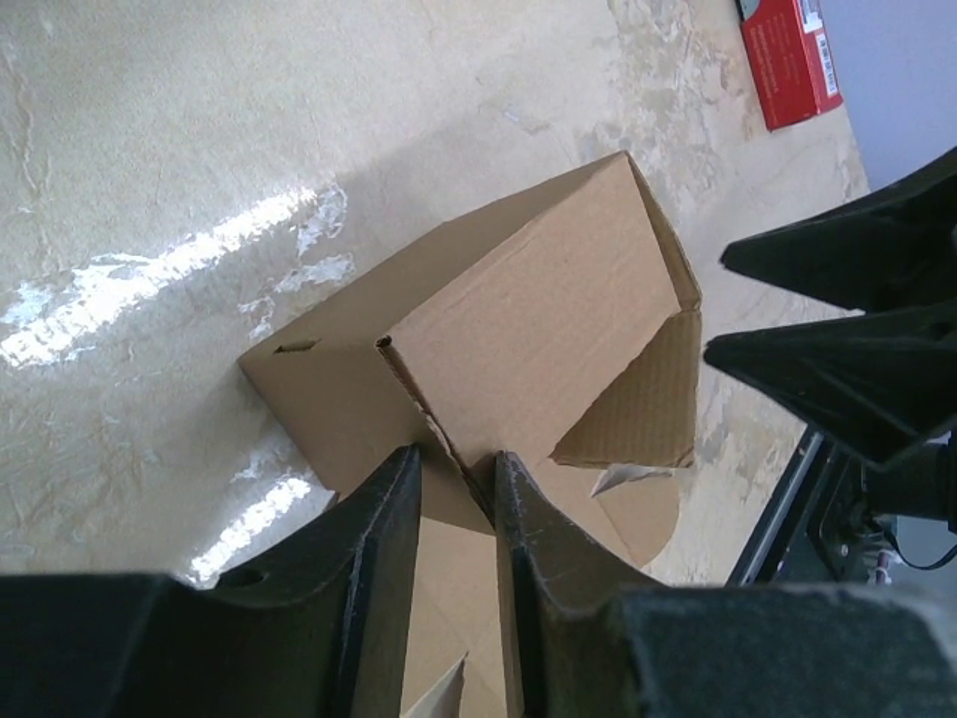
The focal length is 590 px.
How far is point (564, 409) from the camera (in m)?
0.165
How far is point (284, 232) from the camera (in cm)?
21.6
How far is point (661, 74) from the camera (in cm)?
37.1
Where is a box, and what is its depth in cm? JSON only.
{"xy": [785, 38], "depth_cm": 42.0}
